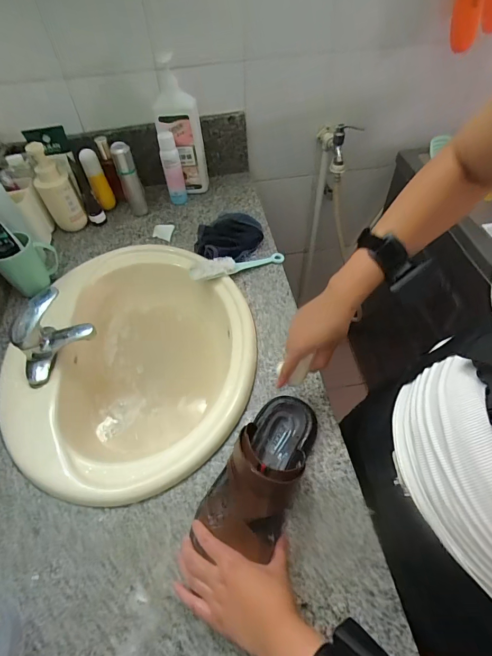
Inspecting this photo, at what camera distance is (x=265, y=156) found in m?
1.026

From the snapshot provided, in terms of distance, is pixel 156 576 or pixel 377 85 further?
pixel 377 85

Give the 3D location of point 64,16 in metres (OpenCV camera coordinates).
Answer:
(-0.344, -0.592, 0.681)

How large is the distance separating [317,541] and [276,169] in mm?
953

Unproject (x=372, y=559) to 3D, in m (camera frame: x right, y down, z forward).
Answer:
(0.160, 0.294, 0.454)

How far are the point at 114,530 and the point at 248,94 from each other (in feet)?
3.251

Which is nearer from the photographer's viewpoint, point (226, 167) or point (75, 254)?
point (75, 254)

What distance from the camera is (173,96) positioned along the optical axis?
72.8 cm

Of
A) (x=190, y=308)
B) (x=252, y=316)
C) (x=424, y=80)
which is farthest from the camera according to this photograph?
(x=424, y=80)

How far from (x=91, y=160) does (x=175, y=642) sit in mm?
892

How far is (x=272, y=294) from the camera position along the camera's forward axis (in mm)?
725

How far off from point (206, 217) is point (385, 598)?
796mm

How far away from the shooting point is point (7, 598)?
44.6 cm

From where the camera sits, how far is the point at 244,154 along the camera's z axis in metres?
0.970

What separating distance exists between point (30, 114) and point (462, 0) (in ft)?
3.088

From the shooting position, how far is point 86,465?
54.5 centimetres

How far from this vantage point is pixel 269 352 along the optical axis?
64.9cm

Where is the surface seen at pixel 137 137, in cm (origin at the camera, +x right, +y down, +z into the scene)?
(-26.1, -45.9, 86.5)

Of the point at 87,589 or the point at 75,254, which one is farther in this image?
the point at 75,254

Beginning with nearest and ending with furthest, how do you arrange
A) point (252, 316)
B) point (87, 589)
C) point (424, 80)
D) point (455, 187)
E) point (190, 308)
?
point (455, 187)
point (87, 589)
point (252, 316)
point (190, 308)
point (424, 80)

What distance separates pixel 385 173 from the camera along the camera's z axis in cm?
108.1

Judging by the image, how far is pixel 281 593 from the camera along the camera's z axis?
37.8 cm

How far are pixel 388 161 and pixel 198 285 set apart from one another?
0.721 metres
